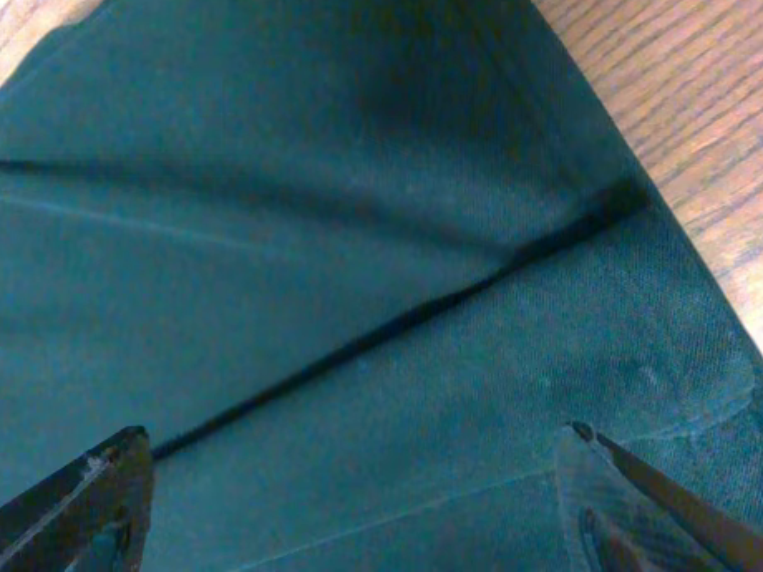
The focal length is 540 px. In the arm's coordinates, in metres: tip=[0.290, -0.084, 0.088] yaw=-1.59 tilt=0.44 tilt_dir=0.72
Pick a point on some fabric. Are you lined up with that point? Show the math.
Fabric: pixel (279, 156)
Where the gripper would land: (436, 340)
Gap right in the image: about -0.058 m
Gap up in the image: about 0.065 m
Image right, in the arm's axes = (cos(yaw), sin(yaw)) = (cos(-1.59), sin(-1.59)) = (-0.019, -1.000)
Image up, in the arm's axes = (-sin(yaw), cos(yaw)) = (1.000, -0.019)
Move = gap right * image right + gap up * image up = -0.058 * (-0.019, -1.000) + 0.065 * (1.000, -0.019) = (0.066, 0.057) m
Goal = tip + move = (0.290, -0.084) + (0.066, 0.057) = (0.356, -0.027) m
Length of the move = sqrt(0.066^2 + 0.057^2) = 0.087 m
Lined up (within 0.02 m)? 0.087 >= 0.02, so no
